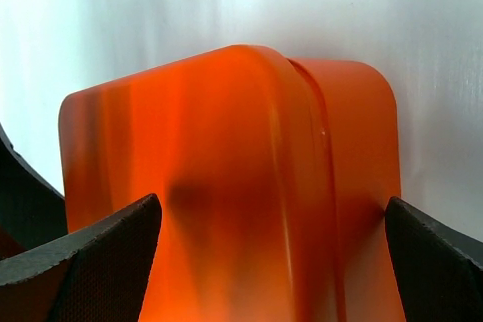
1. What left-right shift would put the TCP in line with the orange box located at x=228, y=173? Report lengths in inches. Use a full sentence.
The arm's lateral step to align the jaws with the orange box located at x=228, y=173 is 0.5 in to the left.
